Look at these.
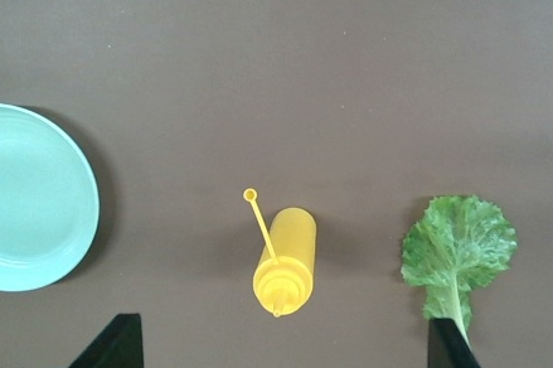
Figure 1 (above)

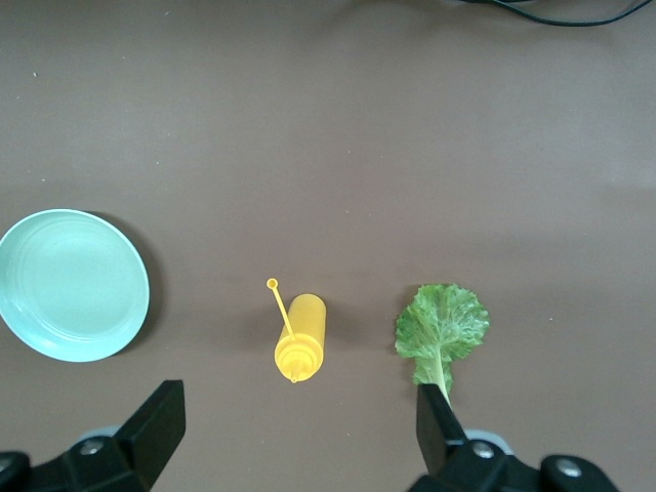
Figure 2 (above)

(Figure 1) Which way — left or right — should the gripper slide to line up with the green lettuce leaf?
right
